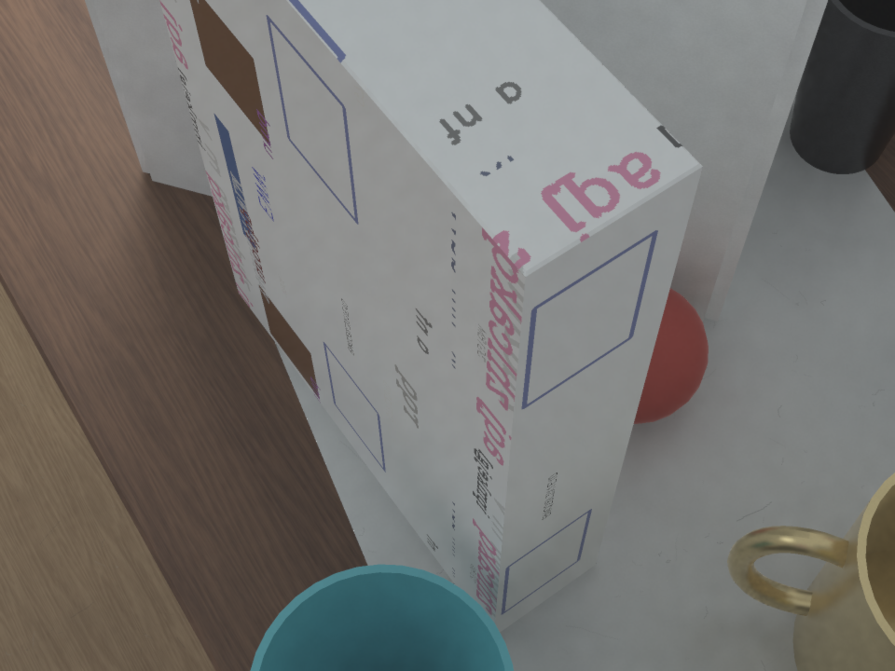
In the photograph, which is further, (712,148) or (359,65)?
(712,148)

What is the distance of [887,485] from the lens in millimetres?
486

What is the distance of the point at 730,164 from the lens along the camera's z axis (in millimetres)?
528

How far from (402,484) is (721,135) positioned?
0.606 feet

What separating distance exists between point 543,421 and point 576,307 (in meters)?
0.061

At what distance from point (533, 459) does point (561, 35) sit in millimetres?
134

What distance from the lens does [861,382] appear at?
61.9 centimetres

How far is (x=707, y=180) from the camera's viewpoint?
54.1cm

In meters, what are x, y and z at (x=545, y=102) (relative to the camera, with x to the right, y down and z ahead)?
(0.024, -0.057, 0.337)

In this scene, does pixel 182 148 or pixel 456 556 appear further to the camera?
pixel 182 148

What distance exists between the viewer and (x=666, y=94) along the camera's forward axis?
0.505 metres

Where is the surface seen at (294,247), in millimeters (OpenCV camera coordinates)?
(-55, -32, 495)

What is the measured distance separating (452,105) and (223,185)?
225 millimetres

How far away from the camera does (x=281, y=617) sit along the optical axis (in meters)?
0.481

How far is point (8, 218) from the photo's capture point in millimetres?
663

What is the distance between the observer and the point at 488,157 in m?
0.329

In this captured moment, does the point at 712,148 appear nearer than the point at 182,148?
Yes
